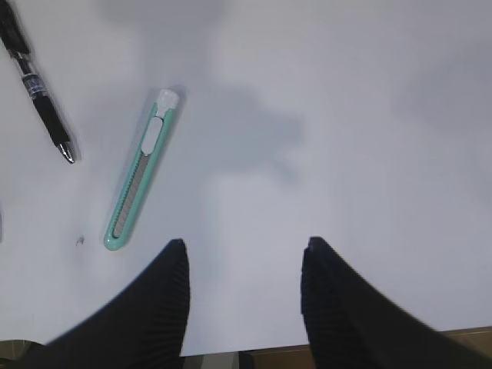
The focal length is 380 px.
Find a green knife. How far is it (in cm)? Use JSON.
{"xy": [142, 181], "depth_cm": 28.6}
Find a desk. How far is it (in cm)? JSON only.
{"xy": [369, 138], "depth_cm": 29.2}
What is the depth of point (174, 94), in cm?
28.4
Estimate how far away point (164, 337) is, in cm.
8.9
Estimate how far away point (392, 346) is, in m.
0.07
